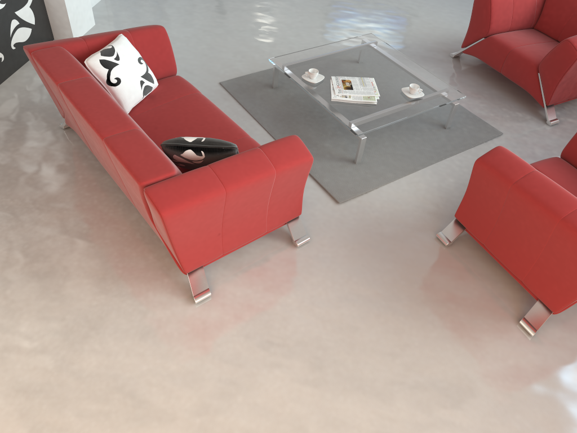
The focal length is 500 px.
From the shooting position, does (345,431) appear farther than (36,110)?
No

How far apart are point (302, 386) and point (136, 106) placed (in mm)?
2082

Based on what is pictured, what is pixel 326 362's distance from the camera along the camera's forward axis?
99.7 inches

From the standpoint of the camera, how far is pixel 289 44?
16.0 ft

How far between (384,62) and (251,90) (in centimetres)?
114

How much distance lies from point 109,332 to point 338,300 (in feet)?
4.03

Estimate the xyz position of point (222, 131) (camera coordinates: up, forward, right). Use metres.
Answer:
(0.54, 3.16, -0.42)

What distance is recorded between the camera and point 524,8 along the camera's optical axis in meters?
4.55

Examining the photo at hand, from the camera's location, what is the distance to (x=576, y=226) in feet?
7.81

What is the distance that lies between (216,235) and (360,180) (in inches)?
51.2

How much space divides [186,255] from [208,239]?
0.14 m

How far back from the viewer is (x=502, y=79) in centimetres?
473

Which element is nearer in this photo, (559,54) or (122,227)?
(122,227)

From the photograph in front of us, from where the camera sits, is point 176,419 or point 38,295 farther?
point 38,295

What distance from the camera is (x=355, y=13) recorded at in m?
5.50

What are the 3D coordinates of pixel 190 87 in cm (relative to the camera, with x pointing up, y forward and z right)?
(90, 349, -69)

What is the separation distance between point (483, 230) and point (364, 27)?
10.2ft

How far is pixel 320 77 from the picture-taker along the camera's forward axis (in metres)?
3.88

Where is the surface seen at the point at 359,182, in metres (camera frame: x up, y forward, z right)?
(0.24, 3.51, 0.50)

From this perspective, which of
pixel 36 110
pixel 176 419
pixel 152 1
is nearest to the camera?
pixel 176 419

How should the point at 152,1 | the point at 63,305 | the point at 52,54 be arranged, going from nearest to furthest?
the point at 63,305 → the point at 52,54 → the point at 152,1

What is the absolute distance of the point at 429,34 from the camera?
17.3ft

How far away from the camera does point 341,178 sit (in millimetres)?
3521
